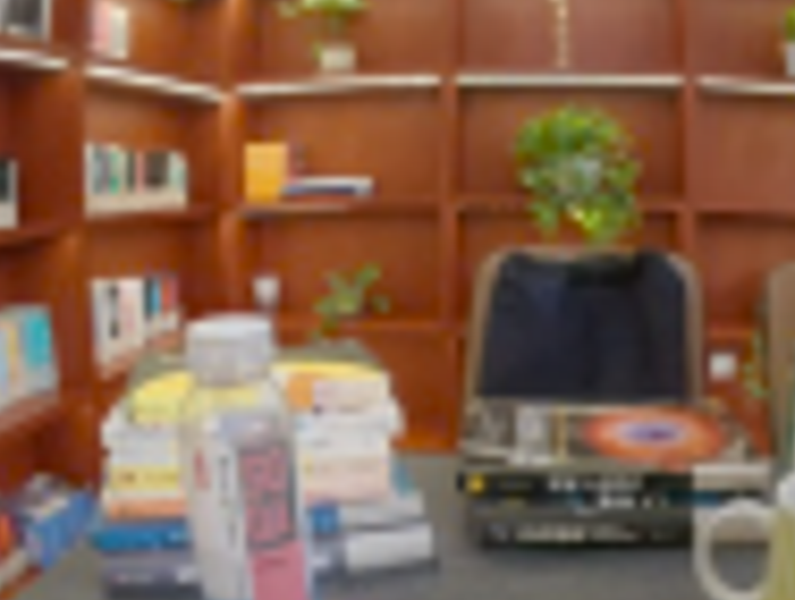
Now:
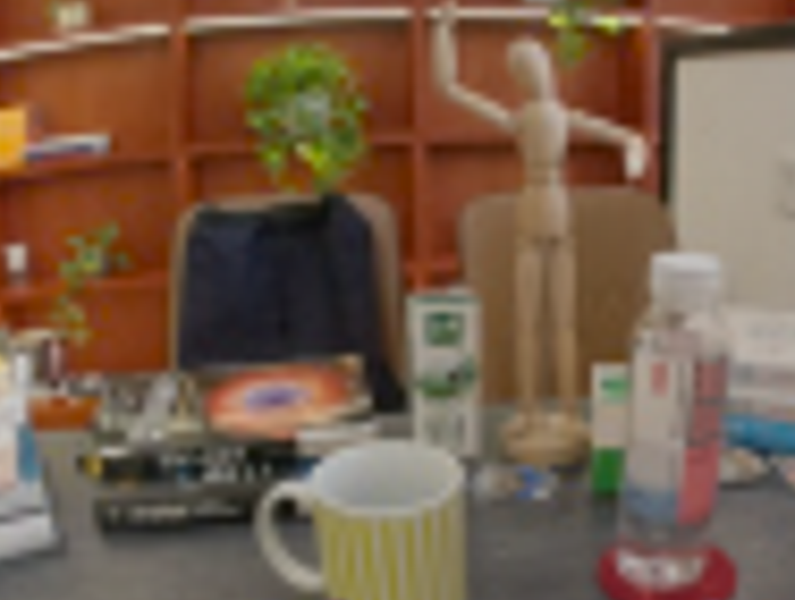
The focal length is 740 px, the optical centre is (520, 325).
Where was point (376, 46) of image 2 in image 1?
[646, 112]
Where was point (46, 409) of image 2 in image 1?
hidden
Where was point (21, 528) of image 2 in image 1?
[395, 538]
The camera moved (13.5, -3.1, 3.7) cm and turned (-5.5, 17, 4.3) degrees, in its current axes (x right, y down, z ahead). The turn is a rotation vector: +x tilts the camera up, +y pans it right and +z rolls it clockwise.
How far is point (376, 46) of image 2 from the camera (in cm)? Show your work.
Same point in image 1: (646, 112)
Lens distortion: too large to triangulate
Depth by eye ~ 245.6 cm
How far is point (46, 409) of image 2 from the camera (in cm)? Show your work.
Same point in image 1: hidden, so can't triangulate
Depth by eye ~ 229.0 cm
